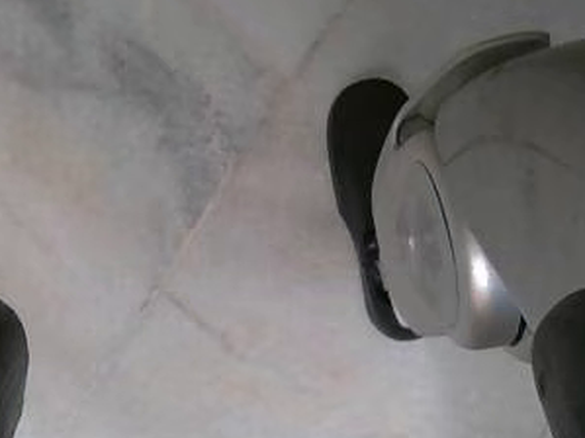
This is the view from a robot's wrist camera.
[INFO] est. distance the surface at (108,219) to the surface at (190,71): 127 mm.
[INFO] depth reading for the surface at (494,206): 194 mm.
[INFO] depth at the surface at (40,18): 580 mm.
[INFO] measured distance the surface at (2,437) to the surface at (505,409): 581 mm.
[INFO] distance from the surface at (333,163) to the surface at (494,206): 395 mm.
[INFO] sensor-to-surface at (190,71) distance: 585 mm.
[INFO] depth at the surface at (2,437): 88 mm.
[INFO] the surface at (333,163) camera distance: 586 mm.
